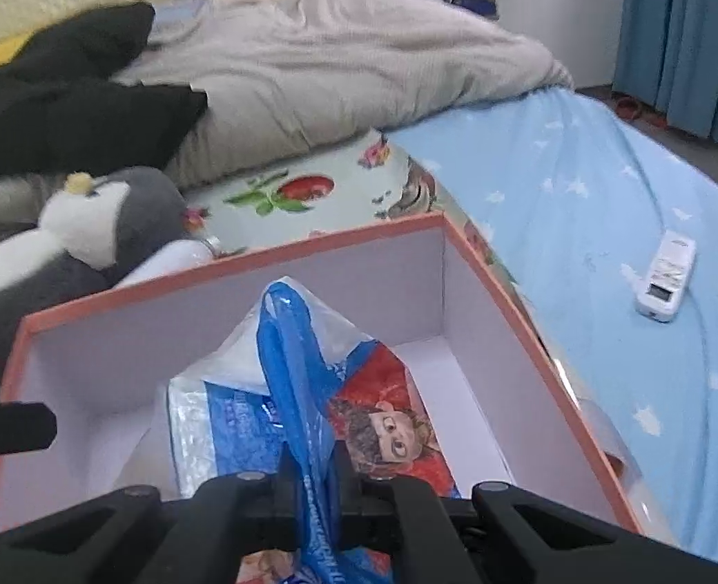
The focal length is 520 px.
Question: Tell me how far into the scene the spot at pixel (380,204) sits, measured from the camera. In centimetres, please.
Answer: Around 56.7 cm.

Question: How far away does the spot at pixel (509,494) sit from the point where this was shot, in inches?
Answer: Around 3.7 in.

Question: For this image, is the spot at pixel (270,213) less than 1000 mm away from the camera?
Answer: Yes.

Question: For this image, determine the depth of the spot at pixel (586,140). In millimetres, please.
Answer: Around 647 mm.

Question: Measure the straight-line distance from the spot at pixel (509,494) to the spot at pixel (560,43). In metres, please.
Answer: Around 2.127 m.

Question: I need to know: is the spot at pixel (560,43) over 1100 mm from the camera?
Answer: Yes.

